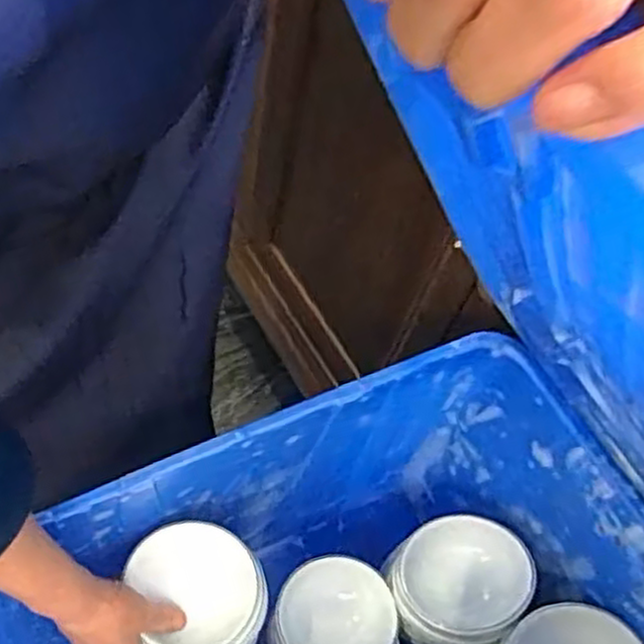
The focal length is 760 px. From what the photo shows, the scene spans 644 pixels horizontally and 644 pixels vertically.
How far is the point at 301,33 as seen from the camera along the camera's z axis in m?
0.799

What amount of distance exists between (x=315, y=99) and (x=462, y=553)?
47.5 cm

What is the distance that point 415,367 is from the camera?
62.8 cm

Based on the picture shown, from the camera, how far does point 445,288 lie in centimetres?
76.8

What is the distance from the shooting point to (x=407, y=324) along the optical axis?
2.738 feet

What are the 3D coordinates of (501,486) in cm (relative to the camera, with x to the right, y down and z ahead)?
(15.8, 15.3, 71.3)

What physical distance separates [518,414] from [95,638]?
389mm

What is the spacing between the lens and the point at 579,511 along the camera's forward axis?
63.9cm

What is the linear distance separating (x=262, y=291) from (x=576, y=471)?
1.943 ft

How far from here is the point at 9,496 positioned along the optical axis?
0.378 metres

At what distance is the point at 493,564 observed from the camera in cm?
67.2

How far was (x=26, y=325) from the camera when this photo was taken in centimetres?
59.3

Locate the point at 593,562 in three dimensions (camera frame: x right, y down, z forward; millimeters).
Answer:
(216, 199, 641)

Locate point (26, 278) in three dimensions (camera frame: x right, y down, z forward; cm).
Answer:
(-22.8, -3.3, 57.6)

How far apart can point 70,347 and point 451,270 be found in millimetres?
354

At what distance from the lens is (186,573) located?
0.580 m

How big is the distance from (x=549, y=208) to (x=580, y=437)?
13.53 inches

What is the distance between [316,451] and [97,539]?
0.690 ft
